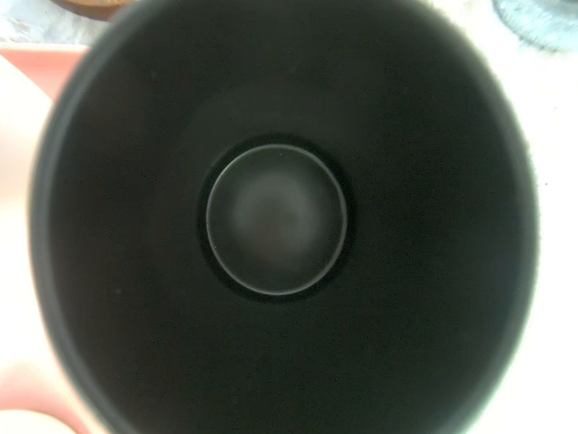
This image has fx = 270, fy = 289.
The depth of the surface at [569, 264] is 17 centimeters.
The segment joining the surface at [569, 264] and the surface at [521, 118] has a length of 9 centimeters.
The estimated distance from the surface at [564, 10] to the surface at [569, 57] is 2 centimeters.
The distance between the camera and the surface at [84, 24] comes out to 13 centimeters.
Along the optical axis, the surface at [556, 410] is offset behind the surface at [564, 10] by 3 centimeters.
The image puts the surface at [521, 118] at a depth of 16 centimeters.
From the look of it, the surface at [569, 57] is 16 centimeters from the camera.
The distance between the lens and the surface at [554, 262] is 17 centimeters.
